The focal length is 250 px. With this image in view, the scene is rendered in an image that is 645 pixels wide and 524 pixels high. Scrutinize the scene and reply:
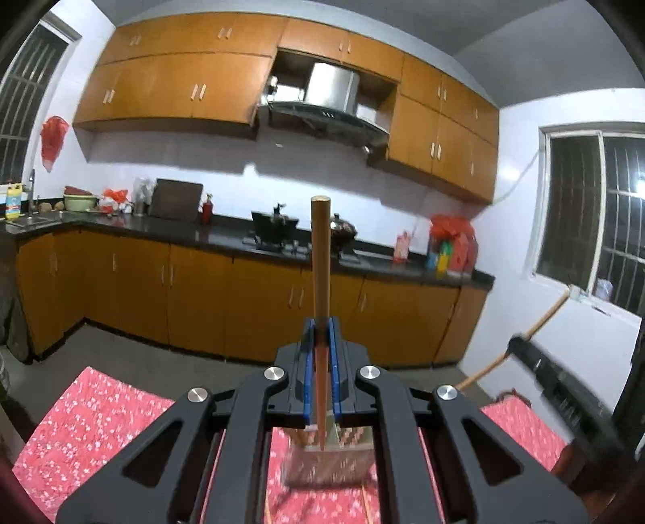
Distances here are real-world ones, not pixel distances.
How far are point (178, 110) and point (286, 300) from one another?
139.9 cm

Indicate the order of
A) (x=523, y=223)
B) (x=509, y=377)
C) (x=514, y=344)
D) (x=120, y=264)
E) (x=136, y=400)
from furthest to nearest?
(x=523, y=223), (x=509, y=377), (x=120, y=264), (x=136, y=400), (x=514, y=344)

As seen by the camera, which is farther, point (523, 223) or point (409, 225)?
point (409, 225)

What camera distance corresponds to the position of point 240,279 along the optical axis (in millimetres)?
1305

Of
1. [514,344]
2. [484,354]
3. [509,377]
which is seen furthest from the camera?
[484,354]

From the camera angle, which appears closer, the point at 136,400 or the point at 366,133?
the point at 136,400

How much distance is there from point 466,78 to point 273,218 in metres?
2.141

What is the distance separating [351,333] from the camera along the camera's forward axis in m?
1.524

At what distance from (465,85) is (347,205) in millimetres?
1591

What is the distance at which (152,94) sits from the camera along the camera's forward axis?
1.093 meters

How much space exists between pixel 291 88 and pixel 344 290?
158.2cm

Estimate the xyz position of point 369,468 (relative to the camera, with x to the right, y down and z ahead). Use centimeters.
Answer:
(7.2, 31.6, 27.6)

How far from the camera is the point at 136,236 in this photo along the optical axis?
3.681 ft

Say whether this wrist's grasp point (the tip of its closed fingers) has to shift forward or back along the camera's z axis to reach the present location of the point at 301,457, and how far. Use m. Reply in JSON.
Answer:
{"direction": "forward", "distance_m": 0.110}

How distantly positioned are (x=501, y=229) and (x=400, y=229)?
2.969ft

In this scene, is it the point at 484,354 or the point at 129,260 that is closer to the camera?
the point at 129,260

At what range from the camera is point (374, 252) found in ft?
6.656

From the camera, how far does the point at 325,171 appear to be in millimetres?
1826

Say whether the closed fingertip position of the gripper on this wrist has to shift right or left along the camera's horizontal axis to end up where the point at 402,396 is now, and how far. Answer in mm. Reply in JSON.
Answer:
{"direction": "right", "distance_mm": 24}

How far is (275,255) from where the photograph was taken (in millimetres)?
1323

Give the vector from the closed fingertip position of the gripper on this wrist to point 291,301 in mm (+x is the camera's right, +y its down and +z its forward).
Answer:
(-172, 189, 1263)

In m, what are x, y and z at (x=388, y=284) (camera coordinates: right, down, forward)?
(0.407, 0.139, 1.496)

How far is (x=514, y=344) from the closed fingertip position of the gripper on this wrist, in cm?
16.4

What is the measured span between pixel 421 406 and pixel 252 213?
1.539m

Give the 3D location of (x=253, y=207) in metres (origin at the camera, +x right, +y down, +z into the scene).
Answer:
(-0.510, -0.402, 1.773)

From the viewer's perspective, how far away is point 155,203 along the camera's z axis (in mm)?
1539

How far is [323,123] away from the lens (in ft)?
4.668
